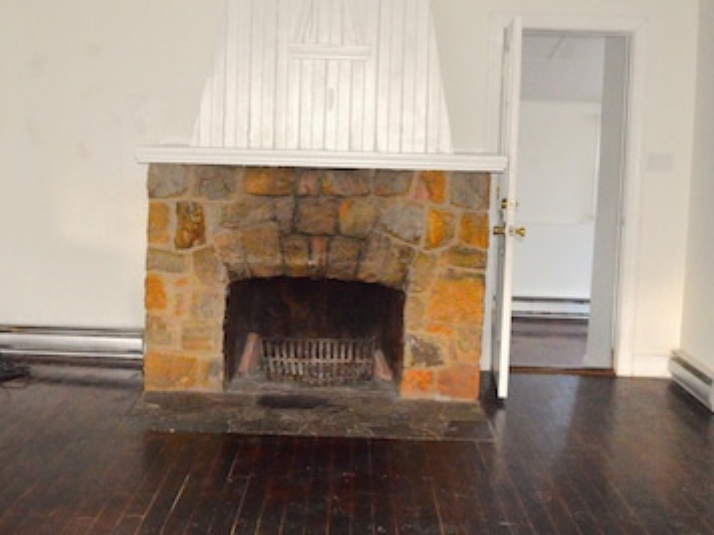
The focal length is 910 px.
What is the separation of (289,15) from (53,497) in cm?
235

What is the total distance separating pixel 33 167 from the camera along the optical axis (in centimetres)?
509

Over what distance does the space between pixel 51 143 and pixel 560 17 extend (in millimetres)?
2938

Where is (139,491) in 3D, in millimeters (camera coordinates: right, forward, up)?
(-807, 3391, -829)

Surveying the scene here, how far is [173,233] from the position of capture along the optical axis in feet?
14.5

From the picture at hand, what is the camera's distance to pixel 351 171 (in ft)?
14.5

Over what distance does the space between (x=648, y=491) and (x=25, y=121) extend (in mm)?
3722

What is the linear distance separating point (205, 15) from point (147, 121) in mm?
677

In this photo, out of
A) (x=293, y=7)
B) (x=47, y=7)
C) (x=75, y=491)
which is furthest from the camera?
(x=47, y=7)

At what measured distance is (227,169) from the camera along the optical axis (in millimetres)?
4395

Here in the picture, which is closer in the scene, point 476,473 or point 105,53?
point 476,473

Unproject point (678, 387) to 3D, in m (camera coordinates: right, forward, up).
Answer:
(1.73, 5.08, -0.64)

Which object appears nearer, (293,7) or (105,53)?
(293,7)

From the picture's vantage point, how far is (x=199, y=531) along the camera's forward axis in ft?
10.1

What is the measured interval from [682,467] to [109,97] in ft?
11.3

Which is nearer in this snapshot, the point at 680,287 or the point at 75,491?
the point at 75,491

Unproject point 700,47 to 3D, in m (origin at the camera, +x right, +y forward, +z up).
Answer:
(1.89, 5.07, 1.22)

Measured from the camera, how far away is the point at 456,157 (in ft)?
13.9

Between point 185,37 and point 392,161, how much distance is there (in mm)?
1594

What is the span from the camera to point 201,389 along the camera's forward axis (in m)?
4.51

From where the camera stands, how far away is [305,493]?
344 centimetres

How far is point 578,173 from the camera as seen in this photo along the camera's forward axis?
756 cm

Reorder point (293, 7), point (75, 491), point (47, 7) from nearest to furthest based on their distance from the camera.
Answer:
point (75, 491) < point (293, 7) < point (47, 7)
